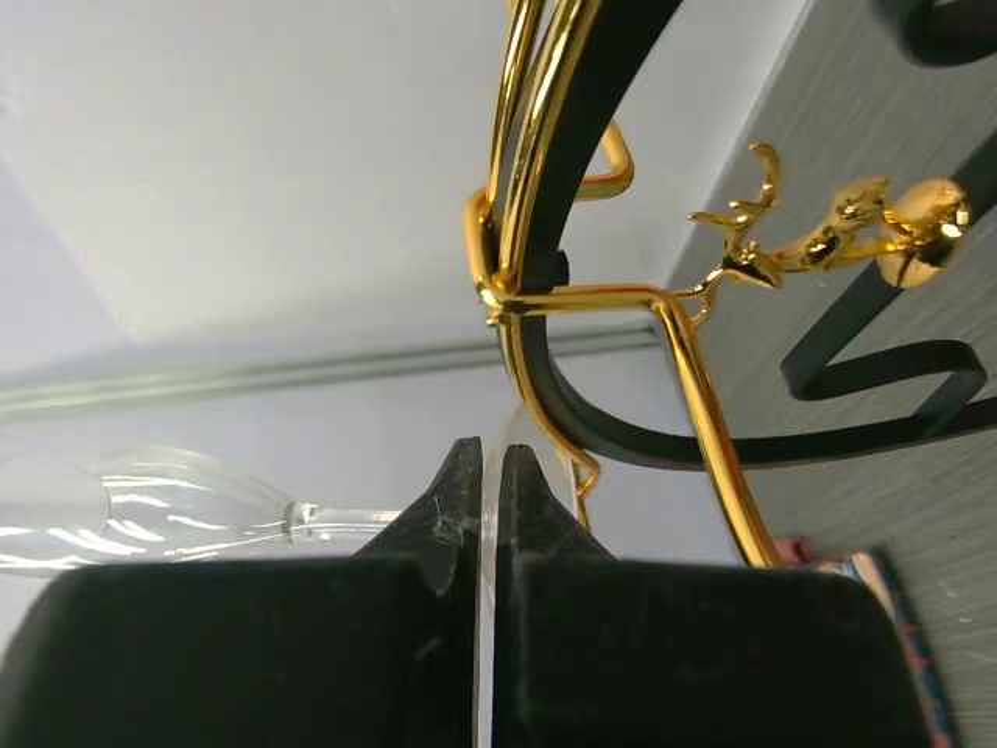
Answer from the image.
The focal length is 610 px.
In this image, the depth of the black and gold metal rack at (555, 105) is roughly 0.081 m.
